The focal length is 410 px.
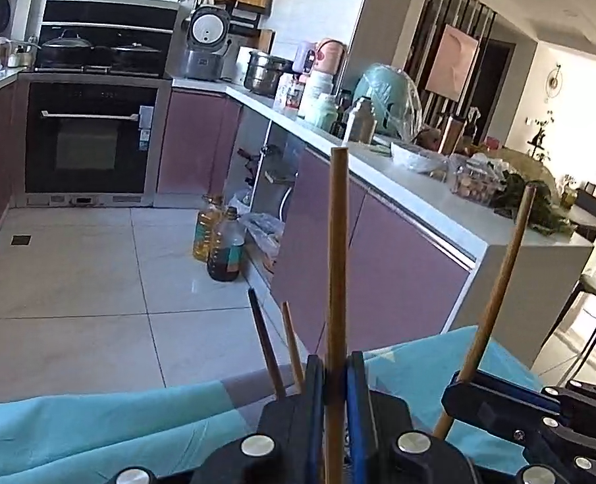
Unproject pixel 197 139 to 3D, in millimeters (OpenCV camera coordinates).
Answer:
(-597, -601, 2292)

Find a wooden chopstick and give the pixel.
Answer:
(337, 259)

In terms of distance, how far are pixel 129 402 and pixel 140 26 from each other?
2.495m

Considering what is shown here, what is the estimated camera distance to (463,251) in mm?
775

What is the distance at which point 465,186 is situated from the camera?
1.001 m

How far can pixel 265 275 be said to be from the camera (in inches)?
68.92

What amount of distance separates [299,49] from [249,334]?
1389 millimetres

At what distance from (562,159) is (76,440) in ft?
17.695

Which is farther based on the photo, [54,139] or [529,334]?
[54,139]

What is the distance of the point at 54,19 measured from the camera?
187.9cm

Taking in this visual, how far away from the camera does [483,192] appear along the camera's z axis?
39.29 inches

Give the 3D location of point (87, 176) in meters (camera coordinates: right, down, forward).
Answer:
(-1.221, -0.390, 2.109)

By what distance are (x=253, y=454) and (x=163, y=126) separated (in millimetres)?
2326

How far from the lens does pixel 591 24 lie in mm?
2680

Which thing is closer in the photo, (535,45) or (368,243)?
(368,243)

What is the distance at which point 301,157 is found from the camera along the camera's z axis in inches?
55.98

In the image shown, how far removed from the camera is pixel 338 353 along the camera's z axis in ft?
0.386

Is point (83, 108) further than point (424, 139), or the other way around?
point (83, 108)
